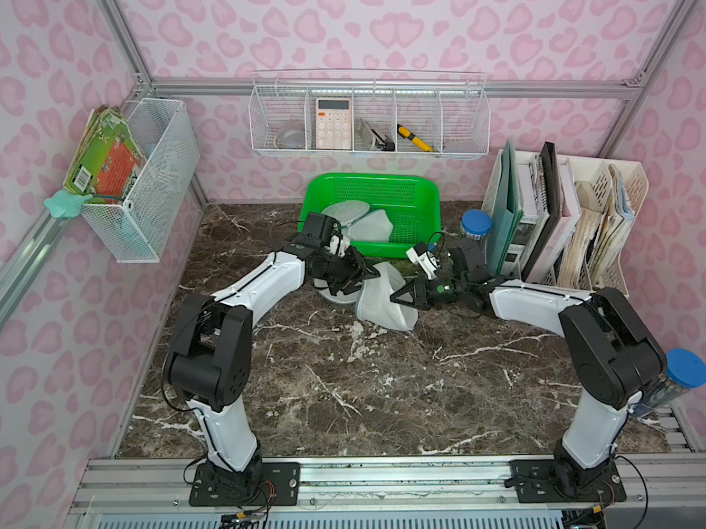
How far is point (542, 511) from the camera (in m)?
0.72
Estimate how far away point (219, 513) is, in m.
0.73
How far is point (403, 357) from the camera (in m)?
0.91
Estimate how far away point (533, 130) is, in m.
1.09
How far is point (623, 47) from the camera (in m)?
0.92
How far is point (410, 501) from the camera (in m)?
0.73
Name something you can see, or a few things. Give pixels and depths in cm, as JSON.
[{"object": "beige papers in organizer", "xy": [598, 233], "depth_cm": 88.7}, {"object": "green red booklet", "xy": [108, 155], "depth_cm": 74.5}, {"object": "yellow black utility knife", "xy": [403, 131], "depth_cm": 100.9}, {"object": "mint green star hook", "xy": [64, 204], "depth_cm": 64.1}, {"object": "round metal tin", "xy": [292, 140], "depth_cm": 97.4}, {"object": "metal clips in shelf", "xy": [386, 144], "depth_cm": 93.0}]
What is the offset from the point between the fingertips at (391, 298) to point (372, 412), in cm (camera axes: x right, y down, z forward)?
-4.3, 23.3, -5.1
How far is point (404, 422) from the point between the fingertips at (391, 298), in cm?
25.9
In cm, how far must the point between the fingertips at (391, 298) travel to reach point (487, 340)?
26.0
